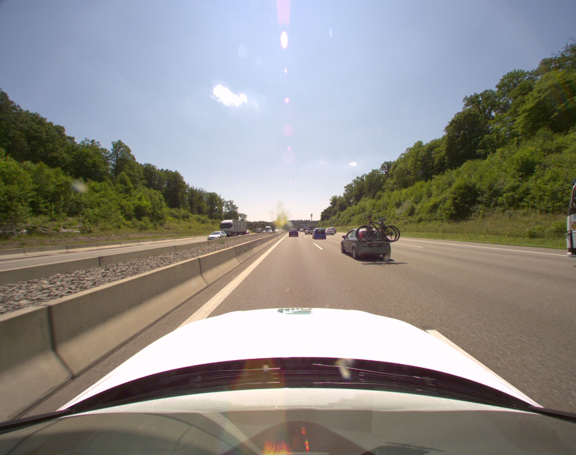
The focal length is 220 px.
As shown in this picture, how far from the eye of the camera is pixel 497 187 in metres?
24.5

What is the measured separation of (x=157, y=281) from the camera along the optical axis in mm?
3923

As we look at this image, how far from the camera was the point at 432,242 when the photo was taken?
1920cm

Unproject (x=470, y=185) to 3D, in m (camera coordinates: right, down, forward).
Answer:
(22.81, -5.17, 27.62)

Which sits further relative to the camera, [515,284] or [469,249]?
[469,249]

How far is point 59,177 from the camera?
33221 mm

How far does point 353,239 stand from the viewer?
10.6 m

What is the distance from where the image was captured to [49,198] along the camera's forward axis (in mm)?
31232

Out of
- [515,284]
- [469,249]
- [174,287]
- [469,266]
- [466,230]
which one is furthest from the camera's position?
[466,230]

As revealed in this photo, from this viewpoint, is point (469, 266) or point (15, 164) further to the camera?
point (15, 164)

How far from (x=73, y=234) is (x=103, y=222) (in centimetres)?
585

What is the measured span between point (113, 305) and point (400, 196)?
5856cm

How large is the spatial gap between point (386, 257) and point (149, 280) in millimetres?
7914

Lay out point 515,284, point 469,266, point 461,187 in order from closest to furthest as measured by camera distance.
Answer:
point 515,284 < point 469,266 < point 461,187

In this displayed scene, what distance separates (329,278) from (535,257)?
10.2 metres

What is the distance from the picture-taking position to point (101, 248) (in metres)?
27.0

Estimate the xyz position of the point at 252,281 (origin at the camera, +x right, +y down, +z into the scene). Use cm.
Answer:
(-114, 157, 620)

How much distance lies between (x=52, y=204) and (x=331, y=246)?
4044 centimetres

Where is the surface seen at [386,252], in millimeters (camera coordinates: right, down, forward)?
(3764, 1020, 8630)

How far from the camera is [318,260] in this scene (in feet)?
32.8

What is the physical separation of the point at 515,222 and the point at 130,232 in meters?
55.0

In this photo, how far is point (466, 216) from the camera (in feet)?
88.2

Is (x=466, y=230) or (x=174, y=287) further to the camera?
(x=466, y=230)
